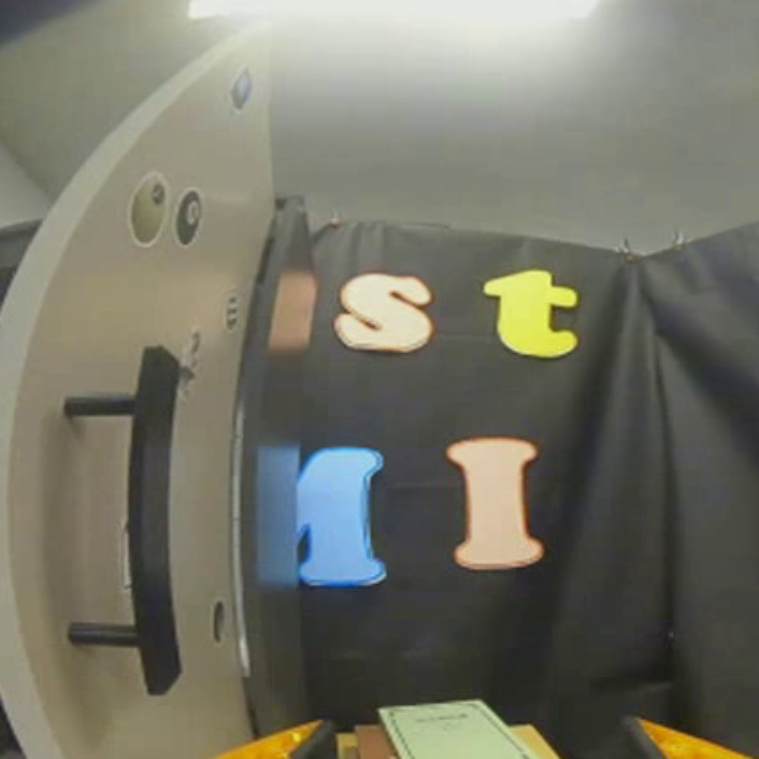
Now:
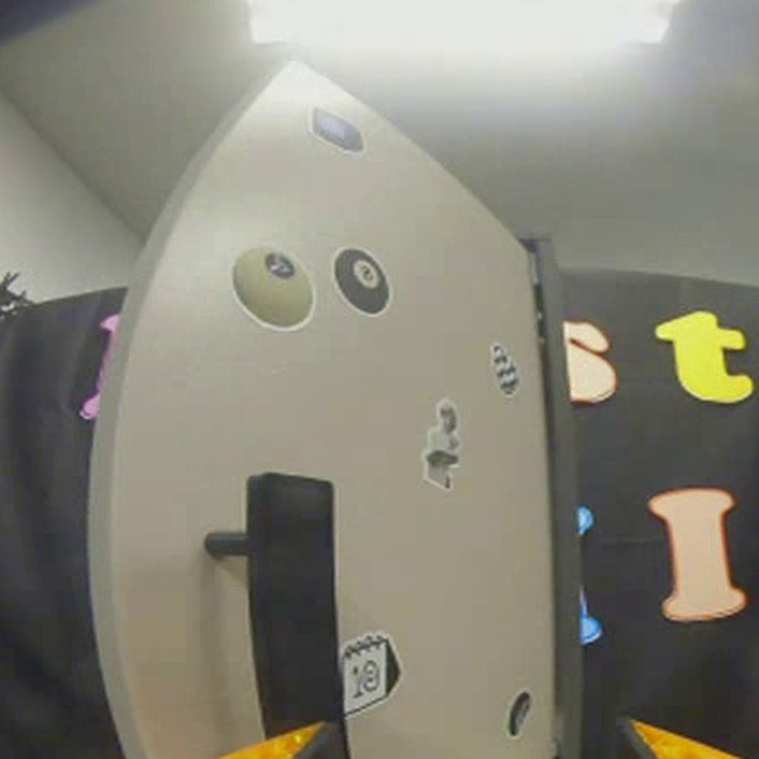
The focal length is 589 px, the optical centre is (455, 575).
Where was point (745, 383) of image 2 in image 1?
[568, 340]
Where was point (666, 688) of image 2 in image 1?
[458, 634]
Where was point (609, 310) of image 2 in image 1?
[439, 265]
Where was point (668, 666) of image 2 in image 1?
[459, 613]
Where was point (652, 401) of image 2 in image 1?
[466, 353]
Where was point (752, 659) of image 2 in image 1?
[552, 611]
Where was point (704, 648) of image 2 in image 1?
[497, 597]
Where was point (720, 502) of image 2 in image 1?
[522, 452]
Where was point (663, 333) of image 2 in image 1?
[491, 289]
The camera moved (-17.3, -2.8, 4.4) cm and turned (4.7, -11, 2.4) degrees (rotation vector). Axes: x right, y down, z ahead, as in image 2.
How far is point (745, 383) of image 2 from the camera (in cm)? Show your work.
Match in image 1: (568, 340)
Lens distortion: too large to triangulate
Estimated depth ~ 105.7 cm
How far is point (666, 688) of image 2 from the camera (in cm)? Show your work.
Match in image 1: (458, 634)
Lens distortion: too large to triangulate
Estimated depth ~ 105.6 cm
